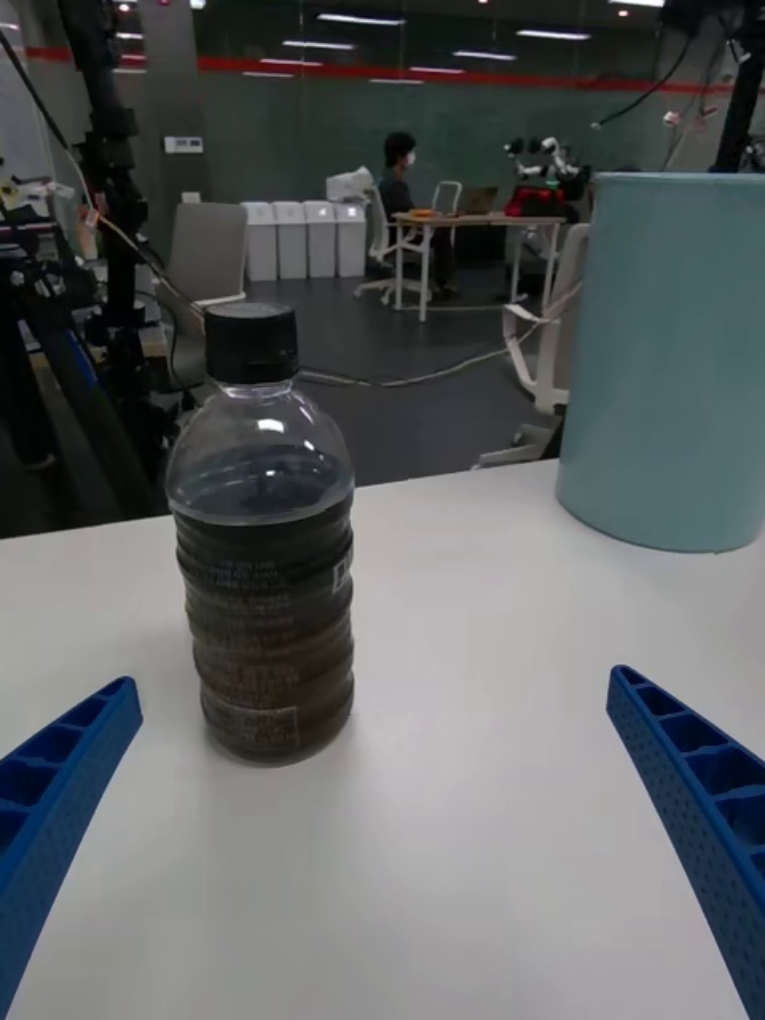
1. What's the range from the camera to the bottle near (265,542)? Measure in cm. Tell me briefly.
The bottle near (265,542) appears at a camera distance of 21.1cm.
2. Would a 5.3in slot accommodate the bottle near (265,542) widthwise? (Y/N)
Y
